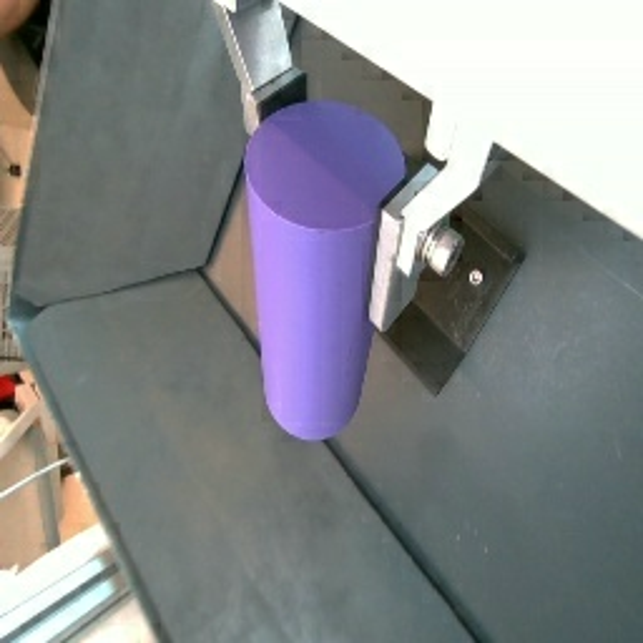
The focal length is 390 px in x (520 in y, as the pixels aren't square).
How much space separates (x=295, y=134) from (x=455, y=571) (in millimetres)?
348

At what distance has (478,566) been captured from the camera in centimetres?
34.7

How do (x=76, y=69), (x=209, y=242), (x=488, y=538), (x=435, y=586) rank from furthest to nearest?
(x=209, y=242) > (x=76, y=69) > (x=435, y=586) > (x=488, y=538)

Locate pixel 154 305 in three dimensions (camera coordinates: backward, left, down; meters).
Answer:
(-0.488, 0.200, -0.015)

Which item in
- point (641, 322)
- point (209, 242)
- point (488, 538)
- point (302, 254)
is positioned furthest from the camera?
point (209, 242)

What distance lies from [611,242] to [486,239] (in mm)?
84

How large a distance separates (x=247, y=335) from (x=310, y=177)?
1.215ft

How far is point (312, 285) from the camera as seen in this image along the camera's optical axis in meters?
0.119

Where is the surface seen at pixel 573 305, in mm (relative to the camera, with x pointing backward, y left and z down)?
(-295, -197, -9)

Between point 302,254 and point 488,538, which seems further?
point 488,538

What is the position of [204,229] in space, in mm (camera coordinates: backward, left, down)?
(-477, 134, -84)

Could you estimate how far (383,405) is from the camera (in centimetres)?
38.5

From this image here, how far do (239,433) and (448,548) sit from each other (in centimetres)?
22.4

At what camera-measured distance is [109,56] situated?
39.6cm

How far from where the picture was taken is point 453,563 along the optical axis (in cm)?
35.9

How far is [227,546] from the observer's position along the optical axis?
0.380 metres

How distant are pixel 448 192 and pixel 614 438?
285mm

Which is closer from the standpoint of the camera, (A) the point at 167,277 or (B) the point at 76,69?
(B) the point at 76,69

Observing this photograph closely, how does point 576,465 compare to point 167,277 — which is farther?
point 167,277

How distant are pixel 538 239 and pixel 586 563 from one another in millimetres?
194

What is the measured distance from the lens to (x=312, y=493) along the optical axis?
0.396 metres

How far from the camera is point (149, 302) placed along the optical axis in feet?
1.606

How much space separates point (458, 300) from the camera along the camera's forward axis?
33.4 cm
